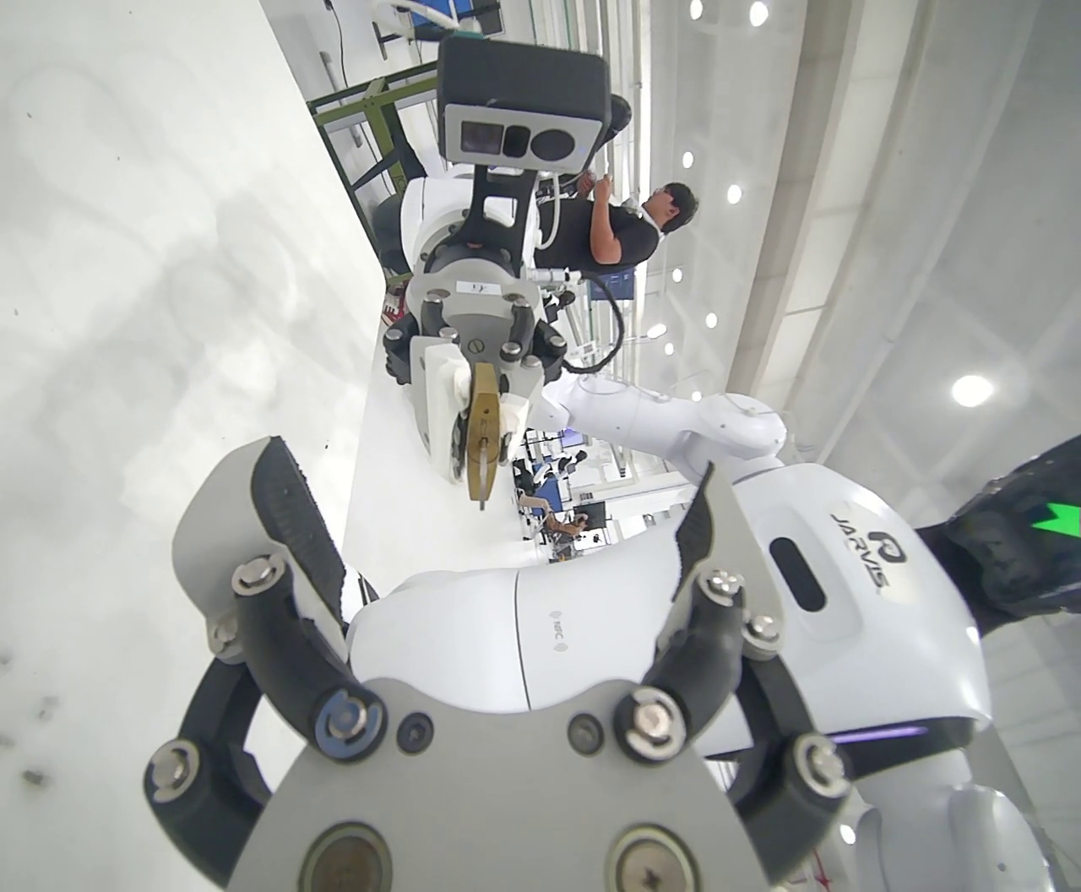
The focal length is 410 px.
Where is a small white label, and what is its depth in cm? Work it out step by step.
Location: (463, 286)
Edges: (456, 286), (501, 290)
Apparent size = sqrt((501 - 456)^2 + (290 - 286)^2) = 45 px
Physical size ≈ 2.4 cm
Depth = focal length * physical size / apparent size = 410 * 2.4 / 45 = 21.9 cm
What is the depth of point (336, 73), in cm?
225.0
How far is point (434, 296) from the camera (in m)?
0.194
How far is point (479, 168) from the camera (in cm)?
20.4
